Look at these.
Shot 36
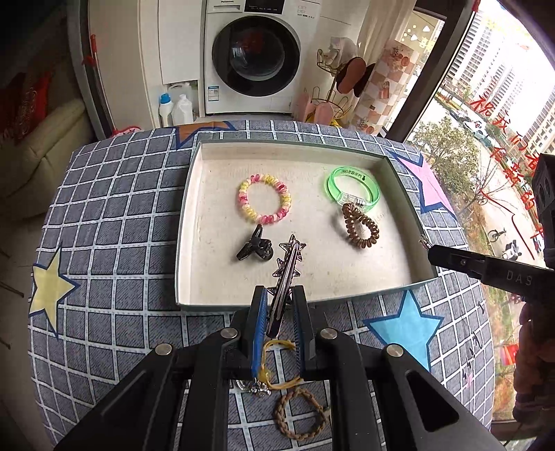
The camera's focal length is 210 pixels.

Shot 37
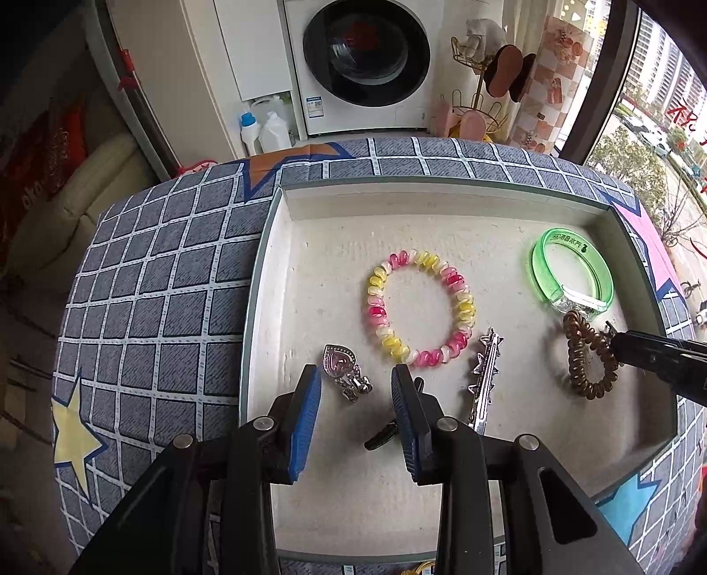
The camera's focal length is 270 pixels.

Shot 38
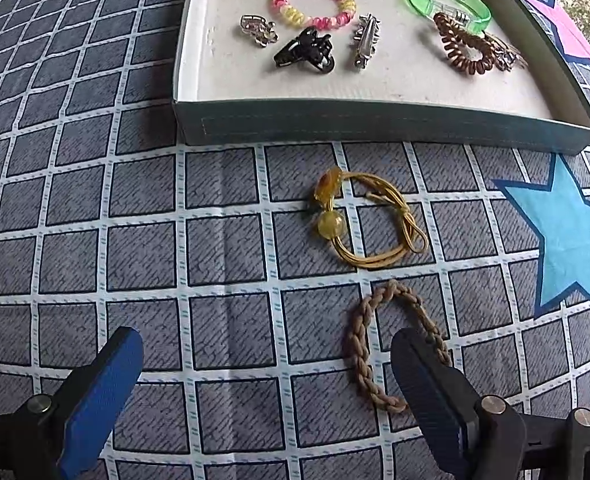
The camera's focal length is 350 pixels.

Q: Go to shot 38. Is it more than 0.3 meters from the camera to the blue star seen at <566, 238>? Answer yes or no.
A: no
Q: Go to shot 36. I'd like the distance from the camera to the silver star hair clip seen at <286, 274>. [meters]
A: ~0.127 meters
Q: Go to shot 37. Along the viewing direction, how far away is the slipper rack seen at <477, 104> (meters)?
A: ~0.895 meters
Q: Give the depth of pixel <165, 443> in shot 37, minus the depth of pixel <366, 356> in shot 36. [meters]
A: 0.065 meters
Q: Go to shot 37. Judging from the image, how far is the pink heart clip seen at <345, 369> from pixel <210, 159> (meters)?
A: ~1.062 meters
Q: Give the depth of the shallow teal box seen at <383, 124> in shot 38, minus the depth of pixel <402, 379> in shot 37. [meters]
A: 0.070 meters
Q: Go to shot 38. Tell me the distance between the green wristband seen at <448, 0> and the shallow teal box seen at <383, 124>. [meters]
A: ~0.208 meters
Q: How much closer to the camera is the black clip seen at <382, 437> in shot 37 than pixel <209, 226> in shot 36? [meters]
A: 0.113 meters
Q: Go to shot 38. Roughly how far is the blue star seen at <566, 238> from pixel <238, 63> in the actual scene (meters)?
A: ~0.245 meters
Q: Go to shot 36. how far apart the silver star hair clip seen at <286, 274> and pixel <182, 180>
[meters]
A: ~0.212 meters
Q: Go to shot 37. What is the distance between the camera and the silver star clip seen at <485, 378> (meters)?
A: ~0.132 meters
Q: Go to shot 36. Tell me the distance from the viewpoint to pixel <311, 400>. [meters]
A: ~0.158 meters
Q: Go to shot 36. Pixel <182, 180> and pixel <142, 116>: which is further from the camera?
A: pixel <142, 116>
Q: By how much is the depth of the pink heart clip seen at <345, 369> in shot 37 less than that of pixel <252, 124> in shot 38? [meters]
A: 0.031 meters
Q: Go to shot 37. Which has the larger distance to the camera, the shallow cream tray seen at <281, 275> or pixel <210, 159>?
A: pixel <210, 159>
